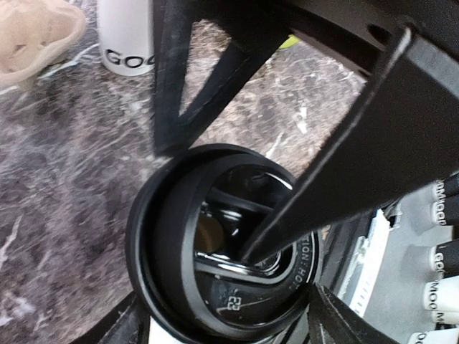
1. To reach the lidded cup at column 215, row 287, which way would the white cup at column 125, row 36 need to slide across the image, right or left?
right
2. In the direction the gripper is pointing, would moving 7 in leave the fingertips short of the white cup at column 125, row 36?
no
3. Answer farther or closer: relative to the camera, which way must the lidded cup at column 215, row 287 move to reach the white cup at column 125, row 36?
farther
